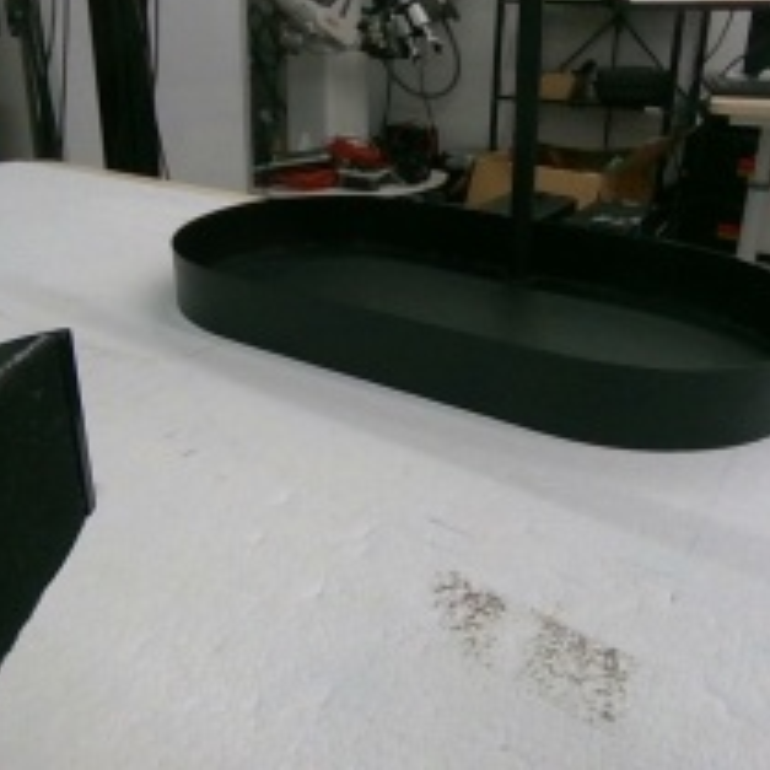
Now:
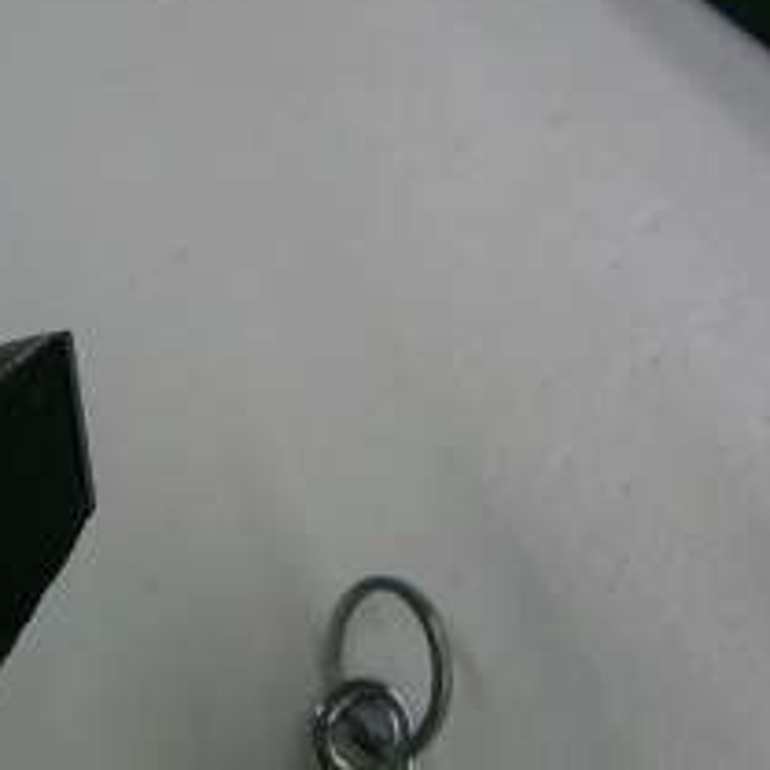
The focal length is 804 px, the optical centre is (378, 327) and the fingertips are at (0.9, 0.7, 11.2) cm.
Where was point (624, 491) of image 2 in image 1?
[322, 708]
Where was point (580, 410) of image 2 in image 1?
[260, 656]
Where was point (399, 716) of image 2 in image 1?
out of view
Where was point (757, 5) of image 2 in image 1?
[324, 345]
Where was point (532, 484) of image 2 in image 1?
[227, 735]
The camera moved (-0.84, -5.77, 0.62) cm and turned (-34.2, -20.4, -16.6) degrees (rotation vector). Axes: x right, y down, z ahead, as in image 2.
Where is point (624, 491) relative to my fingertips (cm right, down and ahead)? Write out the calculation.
Same point in image 1: (322, 708)
Lens distortion: small
Without the rotation = (322, 708) rotated by (34.2, 20.4, 16.6) degrees = (579, 219)
Disparity in y = 219 - 491 = -272 px
Pixels from centre = 219 - 327 = -108 px
Depth = (focal length · move down - pixels from centre · move ahead) / disparity = (804 · (-5.77) - (-108) · 0.62) / (-272) = (-4639.08 - (-66.96)) / (-272) = -4572.12 / (-272) = 16.8 cm
Right of the camera = (x - centre x) · depth / focal length = (624 - 378) · 16.8 / 804 = 5.1 cm
Down from the camera = (y - centre y) · depth / focal length = (491 - 327) · 16.8 / 804 = 3.4 cm
Offset = (right, down, depth) - fingertips = (5.1, 3.4, 16.8) - (0.9, 0.7, 11.2) = (4.2, 2.7, 5.6) cm
Would the fingertips close on that exact spot? no
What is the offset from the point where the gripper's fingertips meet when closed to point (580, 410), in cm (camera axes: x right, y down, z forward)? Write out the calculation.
Same point in image 1: (260, 656)
Lens distortion: small
Without the rotation = (260, 656) rotated by (34.2, 20.4, 16.6) degrees = (537, 156)
Disparity in y = 156 - 410 = -254 px
Pixels from centre = 156 - 327 = -171 px
Depth = (focal length · move down - pixels from centre · move ahead) / disparity = (804 · (-5.77) - (-171) · 0.62) / (-254) = (-4639.08 - (-106.02)) / (-254) = -4533.06 / (-254) = 17.8 cm
Right of the camera = (x - centre x) · depth / focal length = (580 - 378) · 17.8 / 804 = 4.5 cm
Down from the camera = (y - centre y) · depth / focal length = (410 - 327) · 17.8 / 804 = 1.8 cm
Offset = (right, down, depth) - fingertips = (4.5, 1.8, 17.8) - (0.9, 0.7, 11.2) = (3.6, 1.1, 6.6) cm
Would the fingertips close on that exact spot? no
